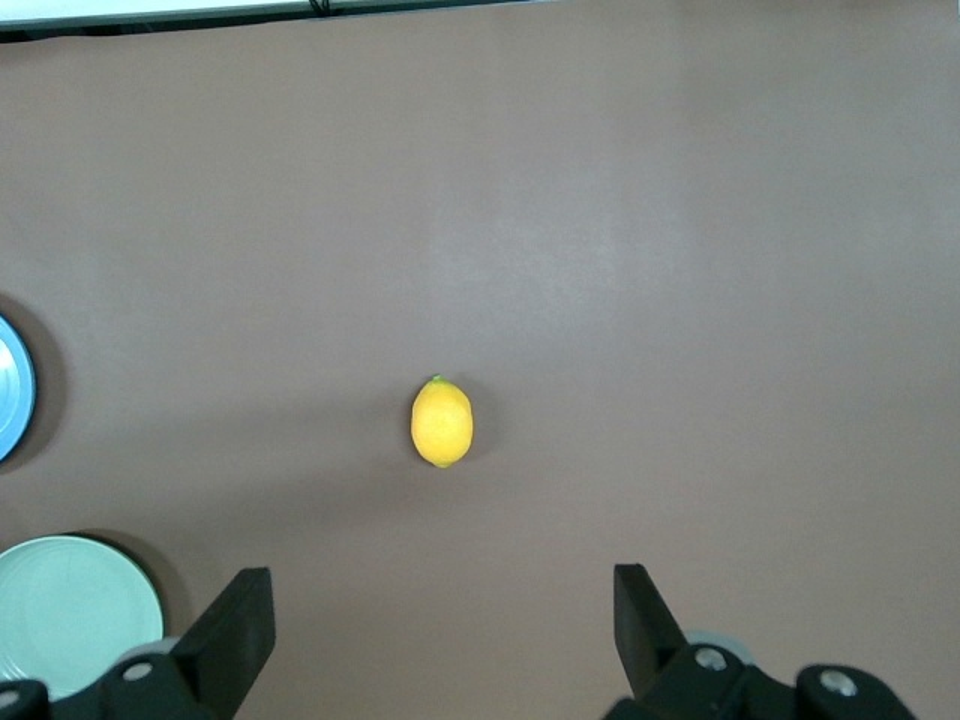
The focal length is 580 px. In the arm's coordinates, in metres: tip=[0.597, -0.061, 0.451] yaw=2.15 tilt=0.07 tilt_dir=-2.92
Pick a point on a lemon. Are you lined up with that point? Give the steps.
Lemon: at (441, 423)
Going straight down, the gripper lands at: (458, 403)
Error right in the image: about -0.016 m
Error up in the image: about -0.019 m
Image right, in the arm's axes = (cos(yaw), sin(yaw)) = (cos(2.15), sin(2.15)) = (-0.547, 0.837)
Image up, in the arm's axes = (-sin(yaw), cos(yaw)) = (-0.837, -0.547)
Move = error right * image right + error up * image up = -0.016 * (-0.547, 0.837) + (-0.019) * (-0.837, -0.547) = (0.025, -0.003) m
New position = tip + move = (0.597, -0.061) + (0.025, -0.003) = (0.622, -0.064) m
Length of the move = sqrt(0.025^2 + (-0.003)^2) = 0.025 m
Lined up (within 0.02 m)? 0.025 >= 0.02, so no
